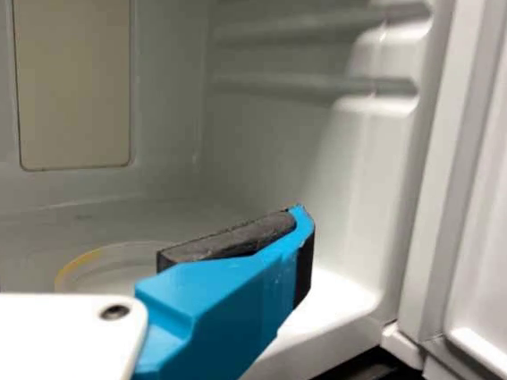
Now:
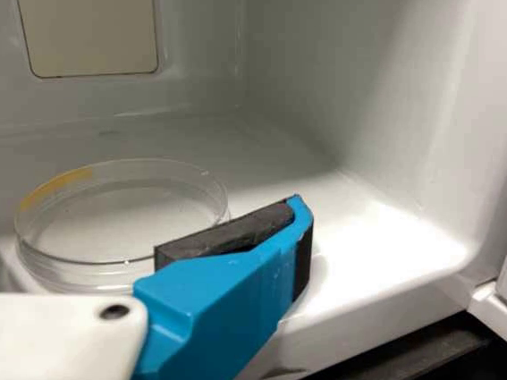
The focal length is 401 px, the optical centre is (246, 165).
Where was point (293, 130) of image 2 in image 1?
[244, 211]
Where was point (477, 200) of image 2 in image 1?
[378, 261]
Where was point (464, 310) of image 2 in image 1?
[378, 345]
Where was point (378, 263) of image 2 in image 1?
[315, 309]
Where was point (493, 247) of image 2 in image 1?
[391, 294]
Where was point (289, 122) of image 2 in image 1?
[240, 205]
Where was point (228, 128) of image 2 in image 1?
[190, 210]
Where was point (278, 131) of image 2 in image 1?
[232, 213]
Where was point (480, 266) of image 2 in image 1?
[385, 309]
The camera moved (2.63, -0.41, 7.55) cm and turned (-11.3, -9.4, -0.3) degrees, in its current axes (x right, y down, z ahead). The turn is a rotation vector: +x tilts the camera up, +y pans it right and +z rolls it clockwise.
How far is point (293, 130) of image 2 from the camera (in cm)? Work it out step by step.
Same point in image 1: (244, 211)
Lens distortion: small
Corrected for the turn = (244, 211) rotated by (11.3, 9.4, 0.3) degrees = (310, 132)
Disparity in x = 310 - 293 = 17 px
Pixels from centre = 310 - 246 = 64 px
Depth = (focal length × move right - pixels from centre × move ahead) / disparity = (401 × 2.63 - 64 × 7.55) / 17 = (1054.63 - 483.2) / 17 = 571.43 / 17 = 33.6 cm
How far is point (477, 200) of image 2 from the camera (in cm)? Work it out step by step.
Same point in image 1: (378, 261)
Lens distortion: small
Corrected for the turn = (378, 261) rotated by (11.3, 9.4, 0.3) degrees = (451, 185)
Disparity in x = 451 - 477 = -26 px
Pixels from centre = 451 - 246 = 205 px
Depth = (focal length × move right - pixels from centre × move ahead) / disparity = (401 × 2.63 - 205 × 7.55) / (-26) = (1054.63 - 1547.75) / (-26) = -493.12 / (-26) = 19.0 cm
